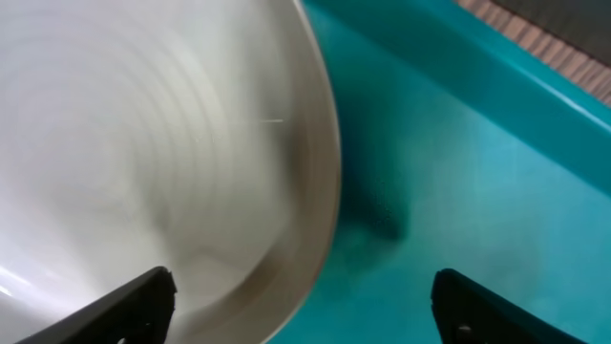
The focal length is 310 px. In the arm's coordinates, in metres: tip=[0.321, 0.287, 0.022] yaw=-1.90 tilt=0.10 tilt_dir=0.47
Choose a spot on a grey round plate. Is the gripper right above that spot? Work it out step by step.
Grey round plate: at (143, 124)
Where the gripper would land: (306, 247)
Offset right in the picture ≈ -0.056 m
Offset up in the picture ≈ 0.043 m
Picture right, in the arm's axes = (cos(yaw), sin(yaw)) = (cos(-1.90), sin(-1.90)) = (-0.323, -0.946)
Picture up, in the arm's axes = (-sin(yaw), cos(yaw)) = (0.946, -0.323)
Move = offset right · picture right + offset up · picture up = -0.056 · (-0.323, -0.946) + 0.043 · (0.946, -0.323) = (0.059, 0.039) m
Goal = tip + move = (0.321, 0.287) + (0.059, 0.039) = (0.380, 0.326) m
Distance to move = √(0.059² + 0.039²) = 0.071 m
Lined up (within 0.02 m)? 0.071 ≥ 0.02, so no
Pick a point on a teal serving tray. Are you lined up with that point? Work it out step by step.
Teal serving tray: at (458, 172)
Where the gripper would land: (306, 247)
Offset right in the picture ≈ 0.052 m
Offset up in the picture ≈ 0.028 m
Picture right, in the arm's axes = (cos(yaw), sin(yaw)) = (cos(-1.90), sin(-1.90)) = (-0.323, -0.946)
Picture up, in the arm's axes = (-sin(yaw), cos(yaw)) = (0.946, -0.323)
Move = offset right · picture right + offset up · picture up = 0.052 · (-0.323, -0.946) + 0.028 · (0.946, -0.323) = (0.010, -0.058) m
Goal = tip + move = (0.321, 0.287) + (0.010, -0.058) = (0.331, 0.229) m
Distance to move = √(0.010² + (-0.058)²) = 0.059 m
Lined up (within 0.02 m)? 0.059 ≥ 0.02, so no
